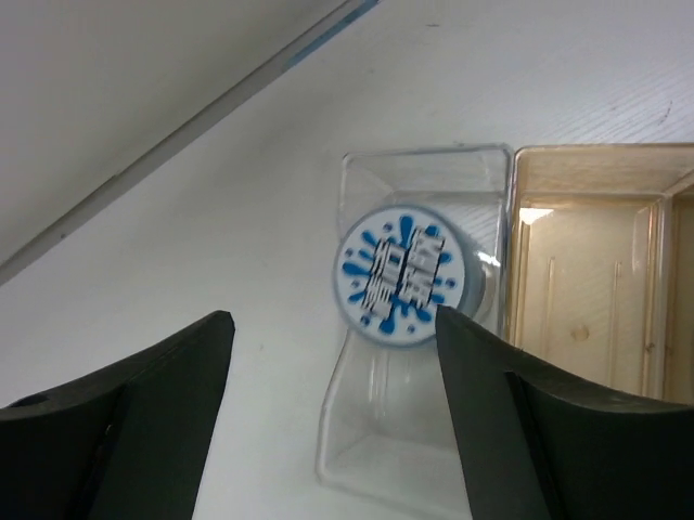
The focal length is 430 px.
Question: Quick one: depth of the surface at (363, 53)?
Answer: 28.0cm.

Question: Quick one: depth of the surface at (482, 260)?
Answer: 24.2cm.

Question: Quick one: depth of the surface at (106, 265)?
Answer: 34.3cm.

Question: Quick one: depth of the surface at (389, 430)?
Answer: 25.7cm.

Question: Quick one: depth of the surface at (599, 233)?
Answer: 22.4cm.

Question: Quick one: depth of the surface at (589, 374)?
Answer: 22.1cm.

